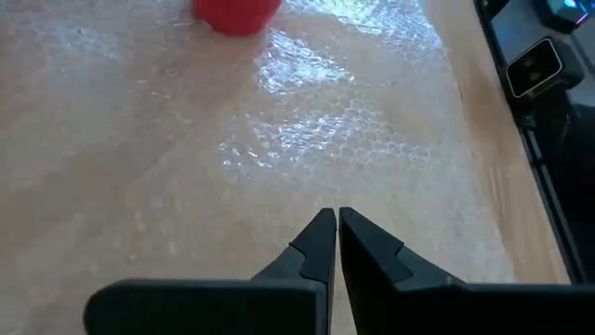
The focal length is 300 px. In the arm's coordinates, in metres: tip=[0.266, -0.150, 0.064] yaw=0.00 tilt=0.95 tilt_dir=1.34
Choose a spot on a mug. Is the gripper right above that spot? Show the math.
Mug: pixel (234, 14)
Spot straight below the gripper: (281, 269)
Gap right in the image: about -0.049 m
Gap up in the image: about 0.164 m
Image right, in the arm's axes = (cos(yaw), sin(yaw)) = (cos(0.00), sin(0.00)) = (1.000, 0.000)
Image up, in the arm's axes = (-sin(yaw), cos(yaw)) = (0.000, 1.000)
Move = gap right * image right + gap up * image up = -0.049 * (1.000, 0.000) + 0.164 * (0.000, 1.000) = (-0.049, 0.164) m
New position = tip + move = (0.266, -0.150) + (-0.049, 0.164) = (0.217, 0.014) m
Length of the move = sqrt((-0.049)^2 + 0.164^2) = 0.171 m
Lined up (within 0.02 m)? 0.171 >= 0.02, so no
